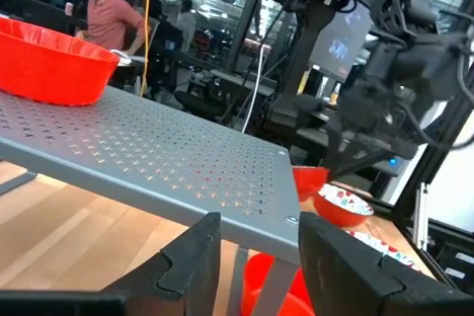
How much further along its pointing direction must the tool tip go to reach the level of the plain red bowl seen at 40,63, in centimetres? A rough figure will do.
19 centimetres
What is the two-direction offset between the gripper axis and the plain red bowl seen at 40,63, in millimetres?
left 169 millimetres and up 43 millimetres
